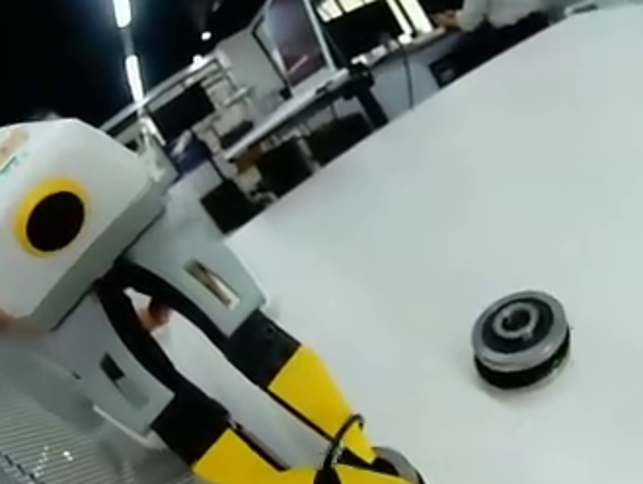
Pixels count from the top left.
What's the front-to-back distance from the surface at (525, 241) to the surface at (230, 40), relative to the camera?

439.4 centimeters

How long would a straight line from the surface at (525, 241) to the surface at (347, 200) be?

25.6 centimeters

Looking at this photo, what's the depth of the surface at (240, 334)?

14.3 centimeters

How much distance separates the camera from the surface at (577, 51)?

51.9 centimeters

Can you tell if the surface at (410, 241) is more than 50 centimeters away from the camera?

no

Any idea how far the surface at (577, 51) is from the surface at (410, 241)?

51.0 centimeters

What distance separates the surface at (347, 200) from the camera?

46.0 centimeters

How far does the surface at (550, 143) lie from the point of view of this shot?

31.4 centimeters

